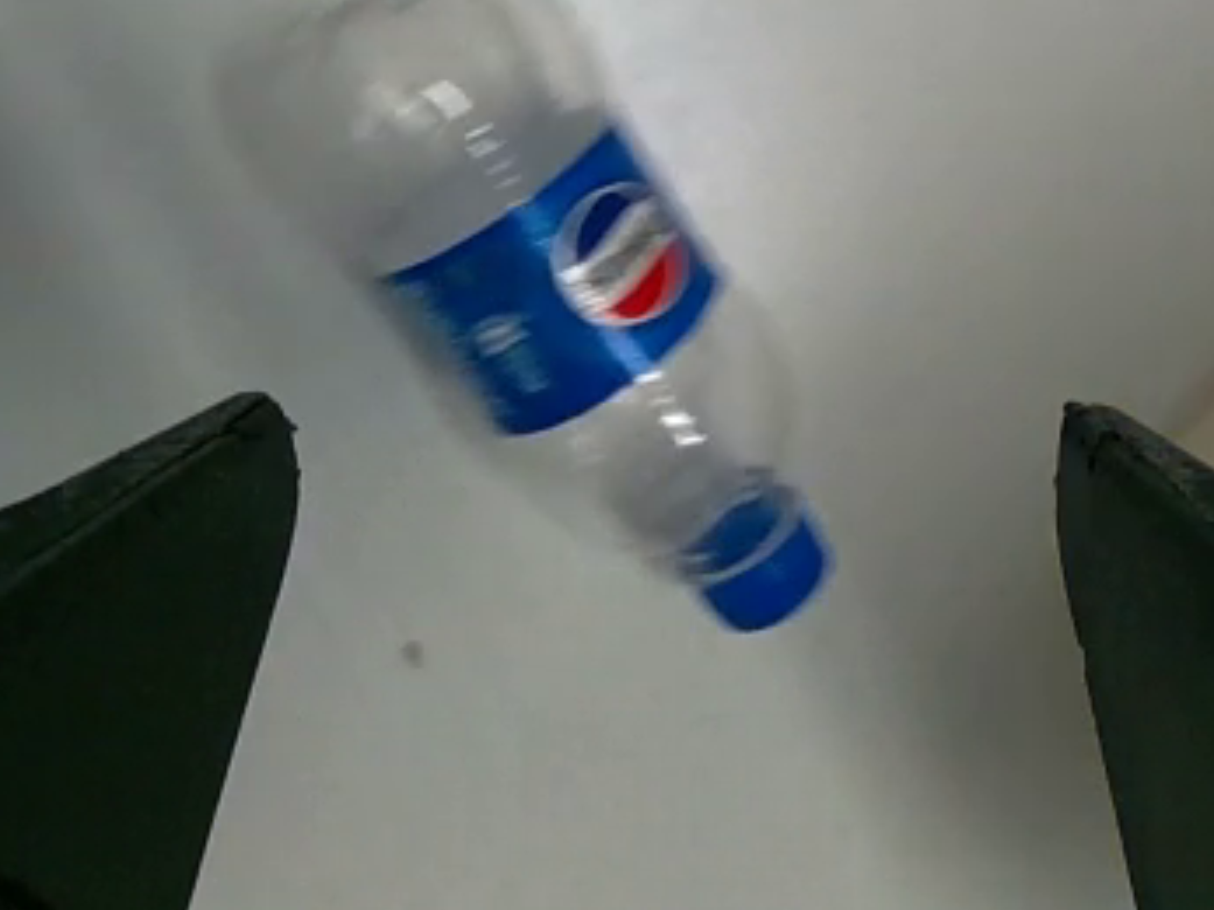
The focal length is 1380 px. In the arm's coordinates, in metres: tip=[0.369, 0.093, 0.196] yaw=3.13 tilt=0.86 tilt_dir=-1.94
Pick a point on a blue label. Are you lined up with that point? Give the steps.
Blue label: at (586, 281)
Where the gripper would land, going straight down: (461, 308)
Offset right in the picture ~ 0.022 m
Offset up in the picture ~ 0.005 m
Picture right, in the arm's axes = (cos(yaw), sin(yaw)) = (cos(3.13), sin(3.13)) = (-1.000, 0.012)
Picture up, in the arm's axes = (-sin(yaw), cos(yaw)) = (-0.012, -1.000)
Move = offset right * picture right + offset up * picture up = 0.022 * (-1.000, 0.012) + 0.005 * (-0.012, -1.000) = (-0.022, -0.005) m
New position = tip + move = (0.369, 0.093) + (-0.022, -0.005) = (0.347, 0.088) m
Length of the move = sqrt((-0.022)**2 + (-0.005)**2) = 0.023 m
Lined up (within 0.02 m)? 0.023 >= 0.02, so no
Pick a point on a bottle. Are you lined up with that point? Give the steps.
Bottle: at (446, 141)
Where the gripper would land, going straight down: (461, 308)
Offset right in the picture ~ -0.002 m
Offset up in the picture ~ 0.031 m
Picture right, in the arm's axes = (cos(yaw), sin(yaw)) = (cos(3.13), sin(3.13)) = (-1.000, 0.012)
Picture up, in the arm's axes = (-sin(yaw), cos(yaw)) = (-0.012, -1.000)
Move = offset right * picture right + offset up * picture up = -0.002 * (-1.000, 0.012) + 0.031 * (-0.012, -1.000) = (0.002, -0.031) m
New position = tip + move = (0.369, 0.093) + (0.002, -0.031) = (0.371, 0.062) m
Length of the move = sqrt(0.002**2 + (-0.031)**2) = 0.031 m
Lined up (within 0.02 m)? 0.031 >= 0.02, so no
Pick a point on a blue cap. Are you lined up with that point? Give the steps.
Blue cap: at (757, 561)
Where the gripper would land, going straight down: (461, 308)
Offset right in the picture ~ 0.064 m
Offset up in the picture ~ -0.058 m
Picture right, in the arm's axes = (cos(yaw), sin(yaw)) = (cos(3.13), sin(3.13)) = (-1.000, 0.012)
Picture up, in the arm's axes = (-sin(yaw), cos(yaw)) = (-0.012, -1.000)
Move = offset right * picture right + offset up * picture up = 0.064 * (-1.000, 0.012) + (-0.058) * (-0.012, -1.000) = (-0.063, 0.059) m
New position = tip + move = (0.369, 0.093) + (-0.063, 0.059) = (0.306, 0.152) m
Length of the move = sqrt((-0.063)**2 + 0.059**2) = 0.086 m
Lined up (within 0.02 m)? 0.086 >= 0.02, so no
